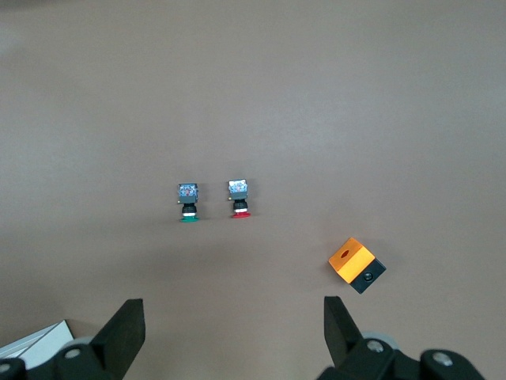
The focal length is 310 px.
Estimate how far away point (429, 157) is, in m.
0.636
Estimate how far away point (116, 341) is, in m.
0.120
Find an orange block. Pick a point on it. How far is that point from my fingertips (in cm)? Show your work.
Where the fingertips would meet: pixel (234, 302), depth: about 16.4 cm
Orange block: pixel (352, 259), depth: about 58.0 cm
Forward = object depth - fingertip depth = 58.0 - 16.4 = 41.6 cm
Right of the fingertips: about 19.6 cm
Down from the fingertips: about 6.9 cm
Total distance = sqrt(forward^2 + right^2 + down^2) = sqrt(41.6^2 + 19.6^2 + 6.9^2) = 46.5 cm
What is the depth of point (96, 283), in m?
0.669
